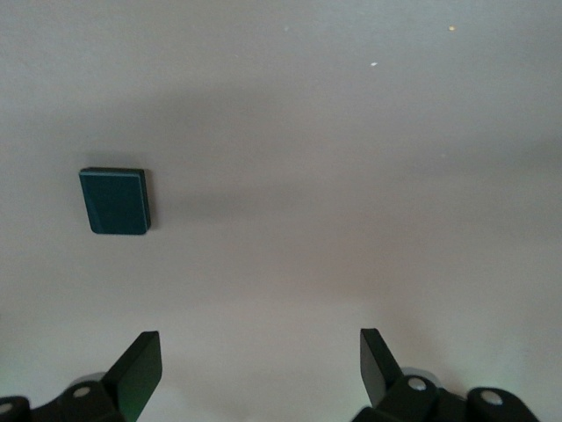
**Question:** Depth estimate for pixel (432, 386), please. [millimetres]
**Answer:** 102 mm

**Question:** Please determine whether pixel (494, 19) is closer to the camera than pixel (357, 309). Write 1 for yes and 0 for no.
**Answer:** 1

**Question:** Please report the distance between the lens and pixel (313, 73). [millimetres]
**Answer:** 359 mm

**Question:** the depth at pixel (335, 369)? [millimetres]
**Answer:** 549 mm

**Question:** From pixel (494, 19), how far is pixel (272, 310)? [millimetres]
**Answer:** 436 mm

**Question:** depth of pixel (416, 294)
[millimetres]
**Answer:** 485 mm

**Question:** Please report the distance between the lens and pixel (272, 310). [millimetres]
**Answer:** 496 mm

